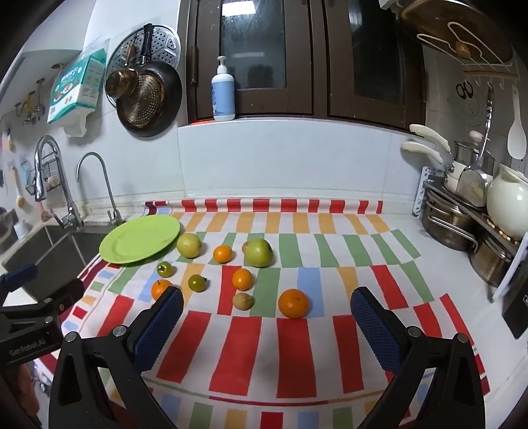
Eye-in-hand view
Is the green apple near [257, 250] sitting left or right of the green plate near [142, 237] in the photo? Right.
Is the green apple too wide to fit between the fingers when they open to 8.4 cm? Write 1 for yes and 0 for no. 0
